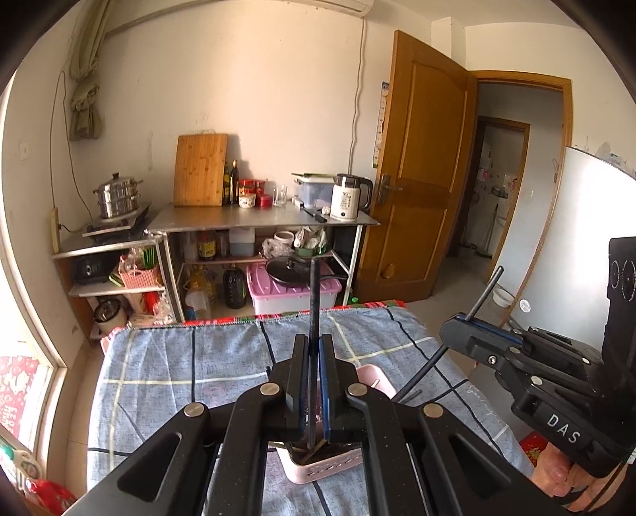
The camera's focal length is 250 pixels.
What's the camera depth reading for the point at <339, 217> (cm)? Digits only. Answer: 123.1
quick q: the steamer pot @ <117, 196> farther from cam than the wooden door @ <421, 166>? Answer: nope
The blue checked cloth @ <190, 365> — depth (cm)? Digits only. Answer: 41.5
